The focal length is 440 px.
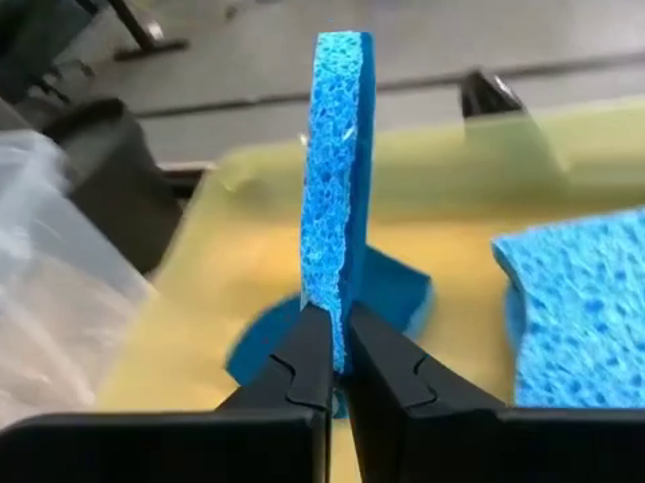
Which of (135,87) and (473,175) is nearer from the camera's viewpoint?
(473,175)

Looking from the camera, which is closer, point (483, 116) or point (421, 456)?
point (421, 456)

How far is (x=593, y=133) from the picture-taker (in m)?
0.21

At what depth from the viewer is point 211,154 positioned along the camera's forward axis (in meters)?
2.06

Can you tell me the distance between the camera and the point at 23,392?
0.17 metres

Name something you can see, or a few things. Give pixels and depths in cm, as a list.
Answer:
- translucent yellow plastic bin (613, 160): 21.5 cm

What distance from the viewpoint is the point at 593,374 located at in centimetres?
14.6

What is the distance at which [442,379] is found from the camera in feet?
0.22

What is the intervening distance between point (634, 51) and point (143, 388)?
72.53 inches

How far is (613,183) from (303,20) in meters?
2.63

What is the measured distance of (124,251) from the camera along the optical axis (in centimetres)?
28.2

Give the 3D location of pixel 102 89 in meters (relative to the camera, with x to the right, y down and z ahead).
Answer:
(-1.534, -1.066, 2.938)

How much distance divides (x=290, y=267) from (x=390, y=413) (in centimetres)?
21.2

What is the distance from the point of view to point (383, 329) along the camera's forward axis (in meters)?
0.09

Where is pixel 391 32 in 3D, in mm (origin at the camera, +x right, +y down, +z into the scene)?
(327, -996, 2083)

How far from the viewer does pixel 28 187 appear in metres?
0.15

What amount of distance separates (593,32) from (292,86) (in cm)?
124.7

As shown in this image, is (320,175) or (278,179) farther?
(278,179)
